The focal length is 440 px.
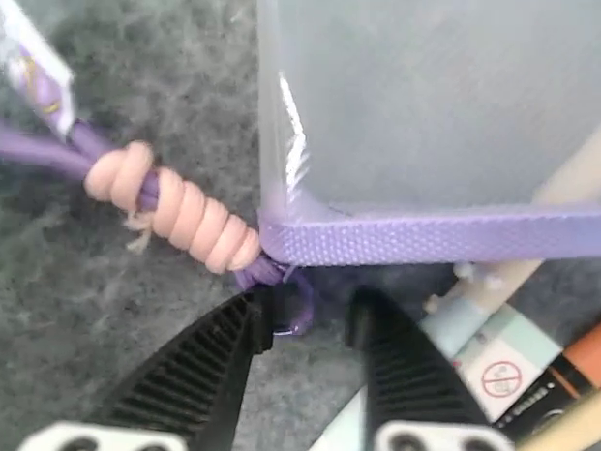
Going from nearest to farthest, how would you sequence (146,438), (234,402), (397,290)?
1. (146,438)
2. (234,402)
3. (397,290)

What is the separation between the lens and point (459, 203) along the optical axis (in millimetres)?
118

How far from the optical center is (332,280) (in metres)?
0.123

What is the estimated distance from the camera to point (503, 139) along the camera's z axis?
0.115 meters

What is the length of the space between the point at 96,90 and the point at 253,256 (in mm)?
60

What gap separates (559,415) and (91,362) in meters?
0.135

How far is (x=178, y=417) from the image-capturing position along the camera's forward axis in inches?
3.18

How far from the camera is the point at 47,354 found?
0.425 ft

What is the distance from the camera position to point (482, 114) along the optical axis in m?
0.114

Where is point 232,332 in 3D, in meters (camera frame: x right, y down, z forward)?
(-0.017, 0.027, 0.109)

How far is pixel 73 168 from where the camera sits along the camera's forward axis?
0.104m

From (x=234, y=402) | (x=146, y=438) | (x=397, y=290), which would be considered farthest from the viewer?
(x=397, y=290)

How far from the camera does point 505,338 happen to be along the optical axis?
0.359ft

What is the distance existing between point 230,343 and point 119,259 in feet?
0.143

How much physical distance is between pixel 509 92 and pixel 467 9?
0.024 metres

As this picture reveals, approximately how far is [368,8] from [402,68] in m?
0.017

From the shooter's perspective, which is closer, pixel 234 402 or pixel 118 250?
pixel 234 402

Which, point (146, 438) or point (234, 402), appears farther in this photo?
point (234, 402)

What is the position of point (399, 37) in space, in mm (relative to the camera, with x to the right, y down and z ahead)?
(25, -48, 111)

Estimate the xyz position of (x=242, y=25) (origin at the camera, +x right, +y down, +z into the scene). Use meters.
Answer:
(-0.015, -0.051, 0.112)

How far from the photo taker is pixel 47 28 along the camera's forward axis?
113 millimetres

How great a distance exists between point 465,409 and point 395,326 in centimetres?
2.8

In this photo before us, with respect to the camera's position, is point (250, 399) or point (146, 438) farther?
point (250, 399)
